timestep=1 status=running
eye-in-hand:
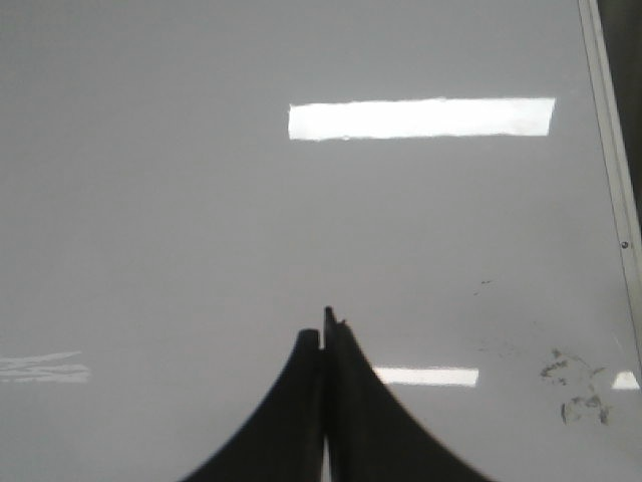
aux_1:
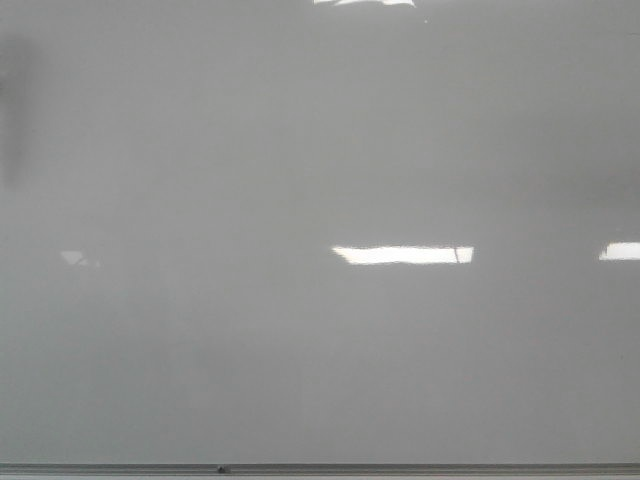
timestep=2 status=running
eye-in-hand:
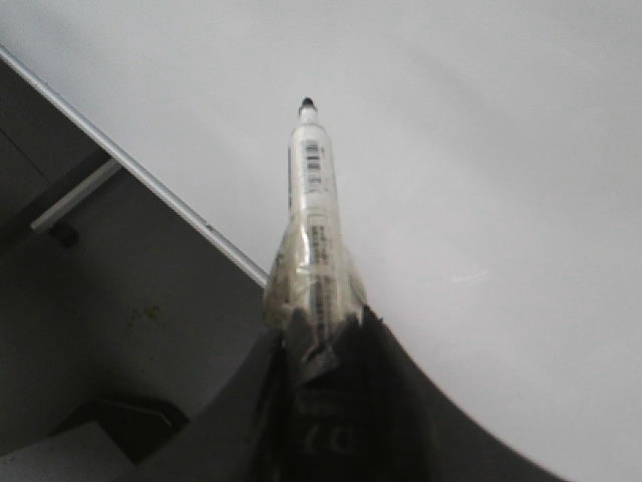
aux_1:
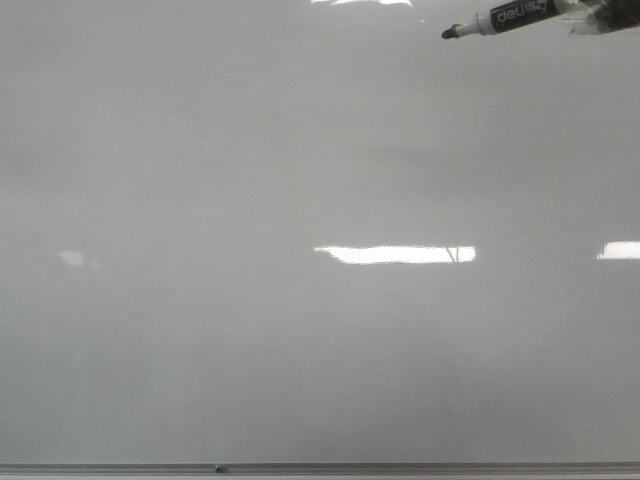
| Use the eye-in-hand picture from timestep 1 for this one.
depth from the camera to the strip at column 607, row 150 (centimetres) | 45.7 |
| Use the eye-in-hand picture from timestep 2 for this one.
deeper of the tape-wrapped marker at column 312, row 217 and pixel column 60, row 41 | pixel column 60, row 41 |
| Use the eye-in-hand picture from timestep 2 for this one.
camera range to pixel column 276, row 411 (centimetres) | 8.1 |
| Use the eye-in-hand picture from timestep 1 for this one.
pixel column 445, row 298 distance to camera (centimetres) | 43.3 |
